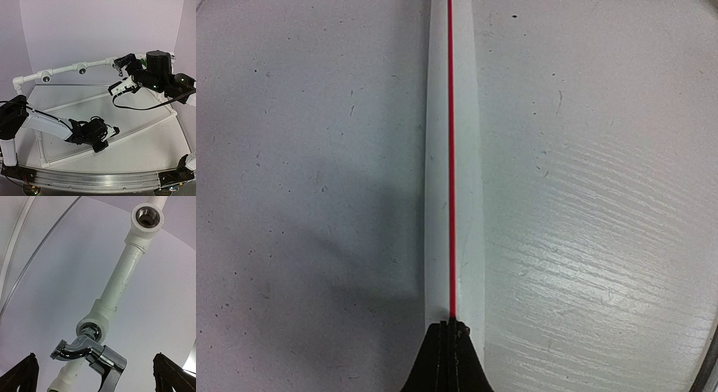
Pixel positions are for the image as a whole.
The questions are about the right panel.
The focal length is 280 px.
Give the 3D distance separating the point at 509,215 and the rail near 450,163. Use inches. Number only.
1.5

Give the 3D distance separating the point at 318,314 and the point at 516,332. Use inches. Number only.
4.0

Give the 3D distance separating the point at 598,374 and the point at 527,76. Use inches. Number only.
6.4

